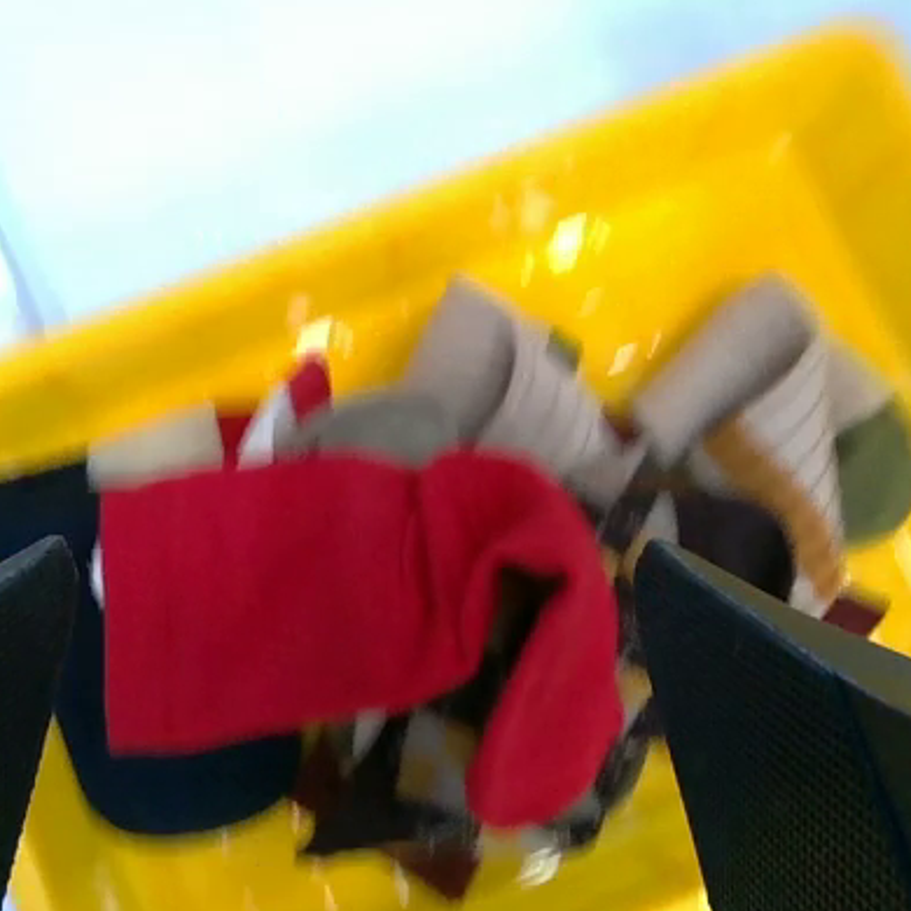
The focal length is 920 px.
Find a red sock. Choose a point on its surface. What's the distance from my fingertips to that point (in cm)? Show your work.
Where the fingertips would meet: pixel (353, 573), depth ≈ 14.9 cm
Red sock: pixel (286, 596), depth ≈ 25.4 cm
Ahead = object depth - fingertip depth = 25.4 - 14.9 = 10.5 cm
Right of the fingertips ≈ -2.1 cm
Down from the fingertips ≈ 1.9 cm
Total distance = √(ahead² + right² + down²) = √(10.5² + (-2.1)² + 1.9²) = 10.9 cm
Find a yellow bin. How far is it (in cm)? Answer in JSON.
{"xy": [804, 164], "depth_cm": 35.4}
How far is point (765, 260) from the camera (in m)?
0.36
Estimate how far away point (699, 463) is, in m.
0.32
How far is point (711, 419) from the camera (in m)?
0.32
